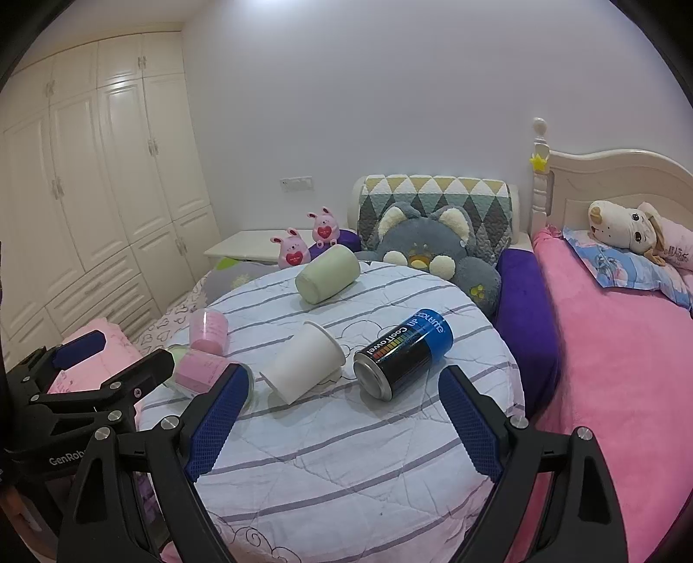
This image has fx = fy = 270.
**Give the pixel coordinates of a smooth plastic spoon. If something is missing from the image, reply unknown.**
unknown

**Locate a wall and estimate the distance from the camera (m). If something is missing from the image, reply unknown.**
x=390, y=87, 0.932 m

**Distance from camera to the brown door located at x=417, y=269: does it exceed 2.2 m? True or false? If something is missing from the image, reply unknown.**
unknown

**From where the camera stands, is the spot at pixel x=354, y=216 or the spot at pixel x=190, y=276 closer?**
the spot at pixel x=354, y=216

